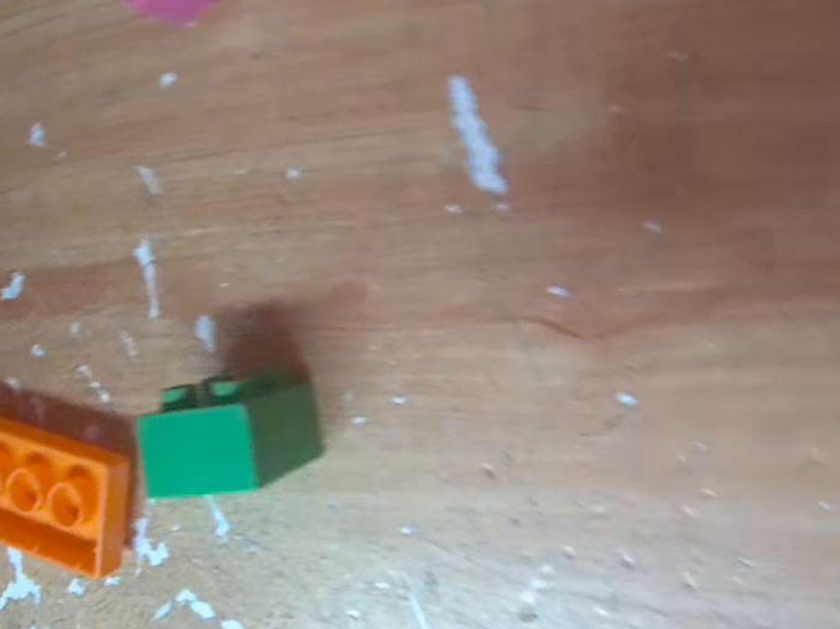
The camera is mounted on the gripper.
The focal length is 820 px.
Measure the green brick for me, longest side. [inches] Tell me briefly. Answer: It's about 1.7 inches long.
How far from the camera would you say the green brick is in inches? Tell me briefly. Answer: I'd say 7.4 inches.
